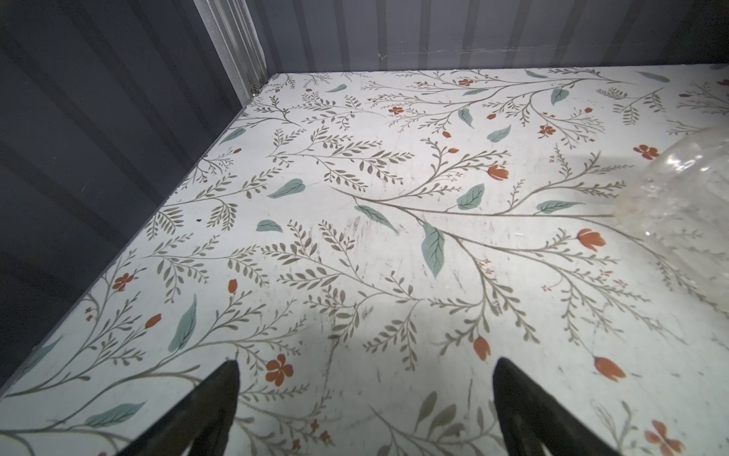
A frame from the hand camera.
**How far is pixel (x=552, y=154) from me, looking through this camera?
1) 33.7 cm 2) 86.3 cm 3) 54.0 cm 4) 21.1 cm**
4) 21.1 cm

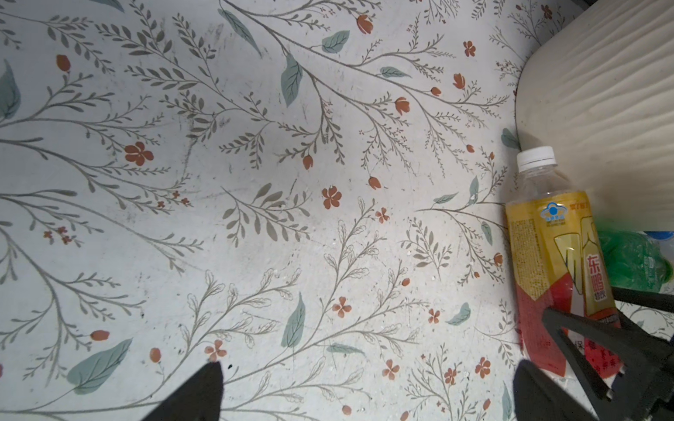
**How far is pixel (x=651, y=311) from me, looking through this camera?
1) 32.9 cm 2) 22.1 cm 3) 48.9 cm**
1) 32.9 cm

